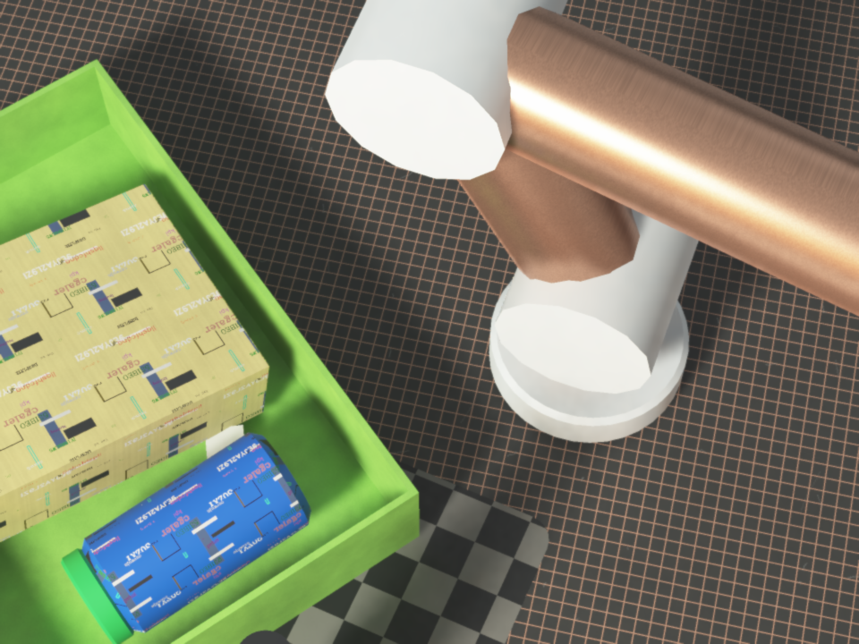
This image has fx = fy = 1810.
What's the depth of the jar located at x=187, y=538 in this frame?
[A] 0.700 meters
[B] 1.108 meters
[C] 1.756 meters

[B]

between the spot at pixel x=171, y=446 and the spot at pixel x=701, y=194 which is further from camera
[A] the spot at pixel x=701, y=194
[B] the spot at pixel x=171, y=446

[B]

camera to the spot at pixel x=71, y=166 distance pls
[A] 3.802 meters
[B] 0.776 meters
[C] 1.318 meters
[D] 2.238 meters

[C]

